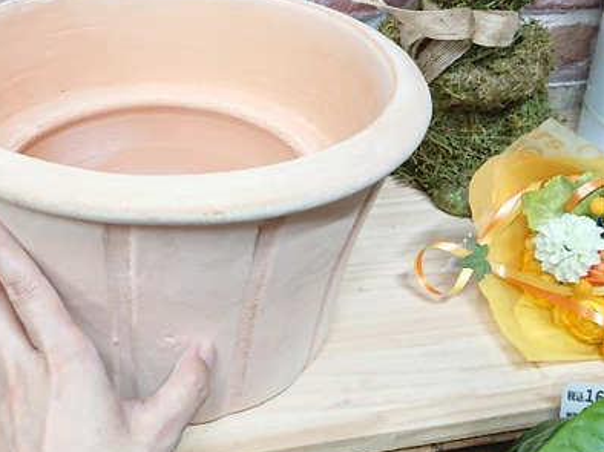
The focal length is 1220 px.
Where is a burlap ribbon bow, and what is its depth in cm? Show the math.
Location: (446, 31)
Edge pixels: (353, 0), (514, 34)
Apparent span = sqrt((514 - 353)^2 + (34 - 0)^2) = 165 px
Real span: about 11.3 cm
Depth = focal length * real span / apparent span = 1220 * 11.3 / 165 = 83.6 cm
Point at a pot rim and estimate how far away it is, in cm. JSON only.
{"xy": [164, 189], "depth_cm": 61.8}
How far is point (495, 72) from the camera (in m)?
0.852
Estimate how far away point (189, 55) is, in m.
0.864
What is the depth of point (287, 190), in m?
0.623
